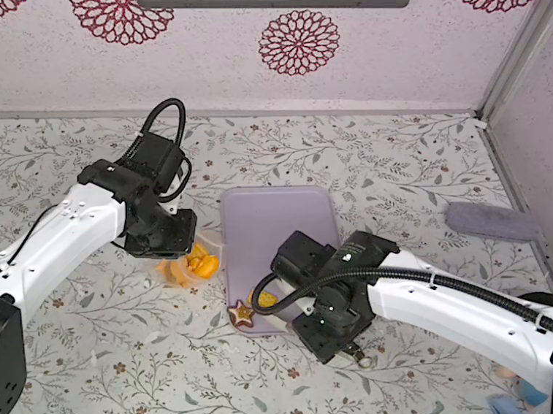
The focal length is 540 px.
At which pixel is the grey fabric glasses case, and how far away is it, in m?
(483, 220), 1.020 m
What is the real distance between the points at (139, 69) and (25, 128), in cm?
29.2
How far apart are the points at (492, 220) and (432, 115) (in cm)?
31.7
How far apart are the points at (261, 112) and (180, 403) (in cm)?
67.0
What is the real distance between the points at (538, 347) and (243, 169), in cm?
73.2
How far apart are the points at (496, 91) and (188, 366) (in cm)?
90.0
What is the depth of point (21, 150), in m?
1.173
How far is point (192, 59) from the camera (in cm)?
117.8
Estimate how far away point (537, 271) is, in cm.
99.1
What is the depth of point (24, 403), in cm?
84.0
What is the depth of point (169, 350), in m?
0.897
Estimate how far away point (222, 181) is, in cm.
112.7
